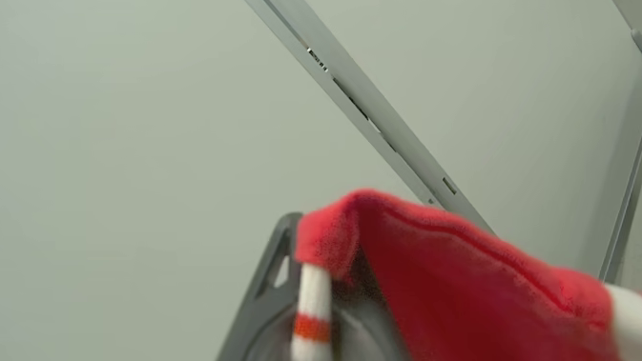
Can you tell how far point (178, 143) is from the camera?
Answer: 21.7 in
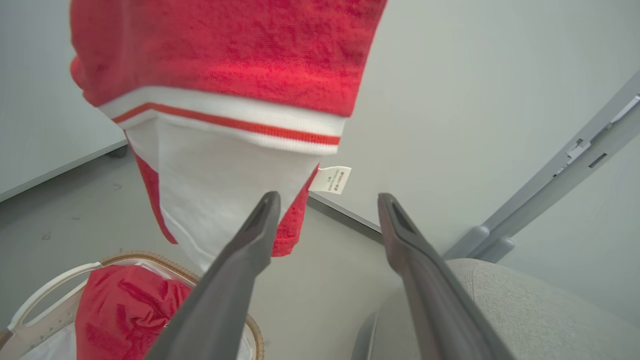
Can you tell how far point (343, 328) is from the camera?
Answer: 22.0 in
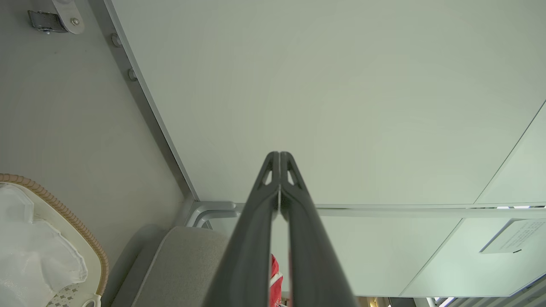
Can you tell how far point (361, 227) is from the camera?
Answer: 37.8 in
